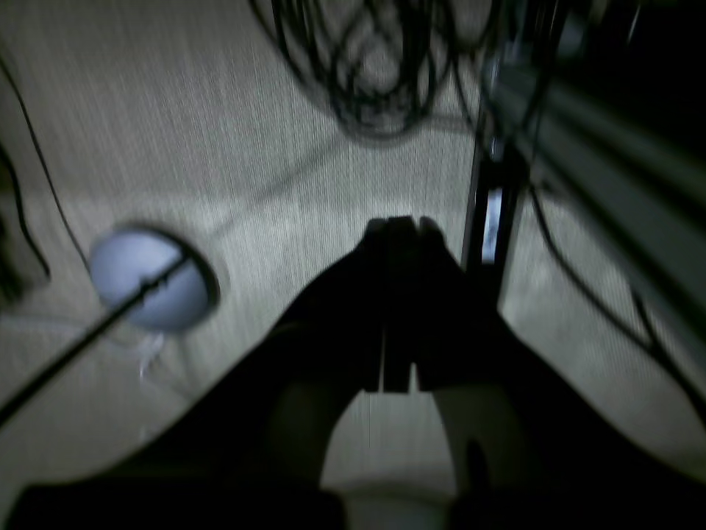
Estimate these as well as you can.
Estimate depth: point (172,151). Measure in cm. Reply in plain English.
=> I'd say 51.0 cm.
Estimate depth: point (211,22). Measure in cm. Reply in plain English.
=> I'd say 43.3 cm.
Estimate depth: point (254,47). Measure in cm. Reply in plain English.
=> I'd say 43.5 cm.
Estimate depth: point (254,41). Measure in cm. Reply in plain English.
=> I'd say 43.2 cm.
